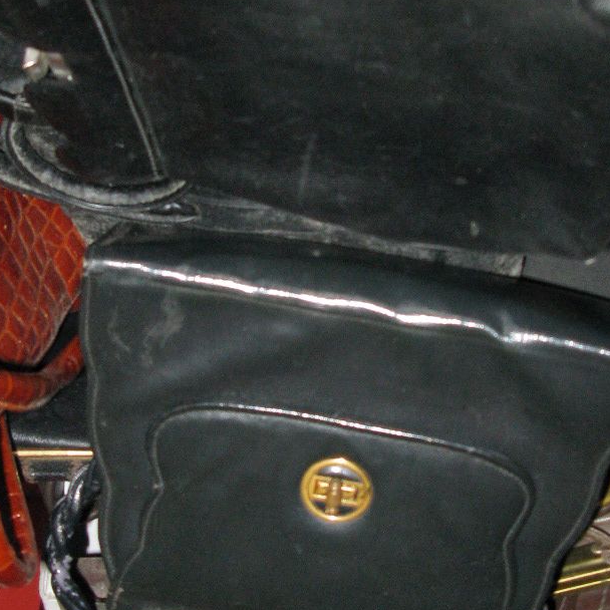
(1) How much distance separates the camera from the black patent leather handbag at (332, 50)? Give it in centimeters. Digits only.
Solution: 56.4
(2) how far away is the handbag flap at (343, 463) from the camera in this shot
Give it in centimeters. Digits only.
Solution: 67.4
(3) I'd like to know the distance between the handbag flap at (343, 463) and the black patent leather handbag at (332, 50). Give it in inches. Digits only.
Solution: 8.0
